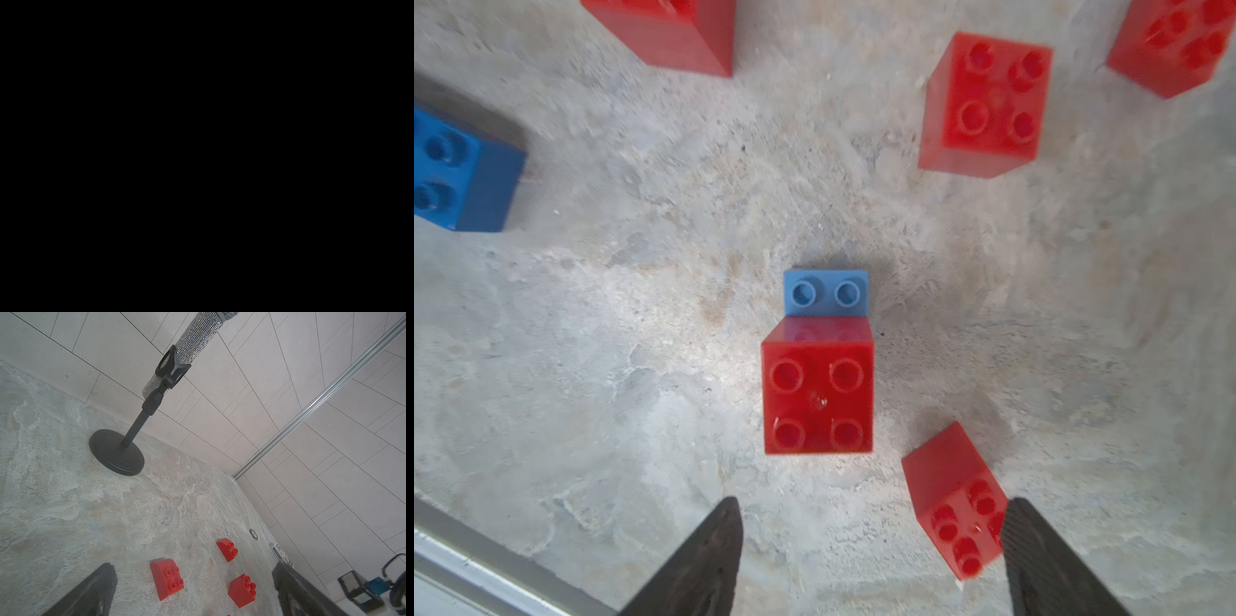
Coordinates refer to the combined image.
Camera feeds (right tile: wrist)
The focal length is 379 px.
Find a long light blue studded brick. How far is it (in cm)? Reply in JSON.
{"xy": [826, 292], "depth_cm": 14.2}
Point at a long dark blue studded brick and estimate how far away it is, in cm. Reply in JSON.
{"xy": [426, 156], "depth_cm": 12.2}
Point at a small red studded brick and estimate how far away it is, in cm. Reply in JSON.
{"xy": [818, 398], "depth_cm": 10.6}
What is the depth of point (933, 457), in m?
0.16
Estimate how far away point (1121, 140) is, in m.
0.16
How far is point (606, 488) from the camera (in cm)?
16.6
